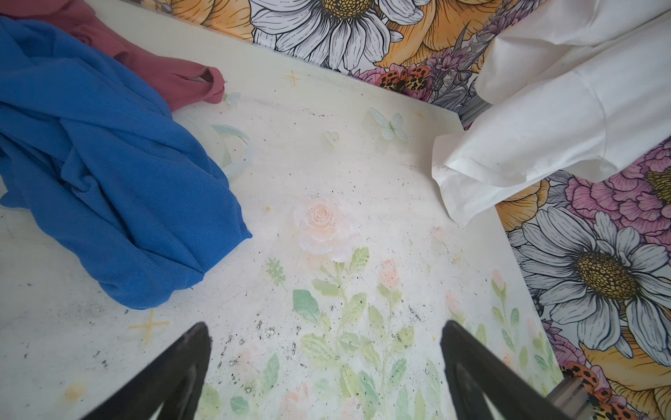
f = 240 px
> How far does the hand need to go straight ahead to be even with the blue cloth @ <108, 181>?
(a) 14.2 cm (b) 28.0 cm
a
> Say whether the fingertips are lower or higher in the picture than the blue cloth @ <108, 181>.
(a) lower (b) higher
a
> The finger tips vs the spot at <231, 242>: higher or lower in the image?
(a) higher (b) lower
b
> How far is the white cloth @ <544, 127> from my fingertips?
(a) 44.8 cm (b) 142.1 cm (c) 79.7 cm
a
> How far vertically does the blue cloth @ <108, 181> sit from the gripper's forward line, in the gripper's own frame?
0.7 cm up.
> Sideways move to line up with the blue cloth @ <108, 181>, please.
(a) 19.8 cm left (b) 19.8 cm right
a
